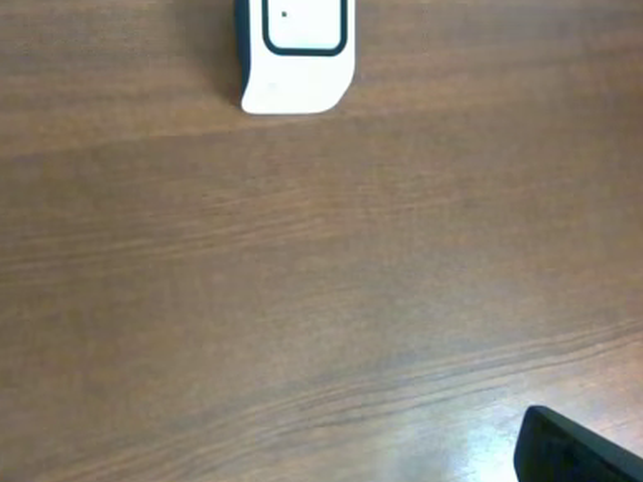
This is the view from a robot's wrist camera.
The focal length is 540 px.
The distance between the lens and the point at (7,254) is 0.387 m.
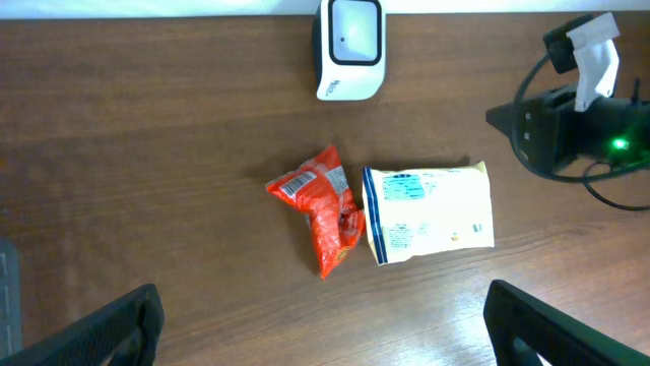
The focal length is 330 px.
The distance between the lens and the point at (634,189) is 0.635 m.
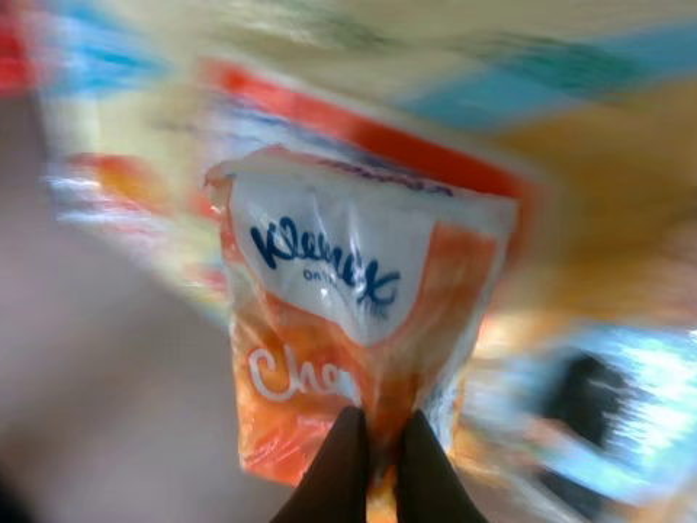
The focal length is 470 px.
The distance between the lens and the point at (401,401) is 0.086 m.
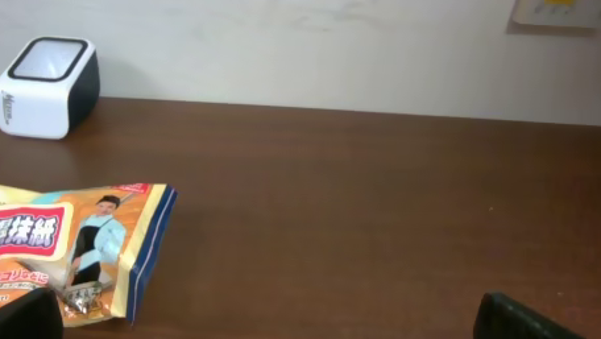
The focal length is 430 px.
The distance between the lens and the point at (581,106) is 0.653 m.
